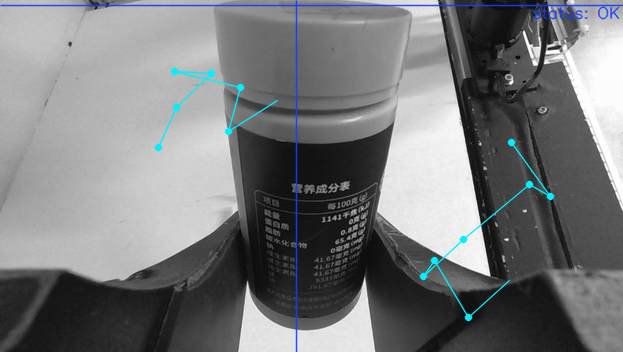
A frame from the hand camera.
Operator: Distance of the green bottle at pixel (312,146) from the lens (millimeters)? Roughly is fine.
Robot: 76 mm
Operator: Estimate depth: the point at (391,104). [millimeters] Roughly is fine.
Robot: 81 mm
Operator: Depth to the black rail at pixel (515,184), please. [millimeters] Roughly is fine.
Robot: 351 mm
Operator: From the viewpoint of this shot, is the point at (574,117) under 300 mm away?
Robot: nope
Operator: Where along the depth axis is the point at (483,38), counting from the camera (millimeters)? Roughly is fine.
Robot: 407 mm
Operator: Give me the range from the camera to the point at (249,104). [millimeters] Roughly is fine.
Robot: 76 mm
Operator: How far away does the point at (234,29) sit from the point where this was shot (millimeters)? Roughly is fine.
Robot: 67 mm
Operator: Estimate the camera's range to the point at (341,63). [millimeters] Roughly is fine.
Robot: 66 mm
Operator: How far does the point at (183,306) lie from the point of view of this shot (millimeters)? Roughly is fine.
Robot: 62 mm
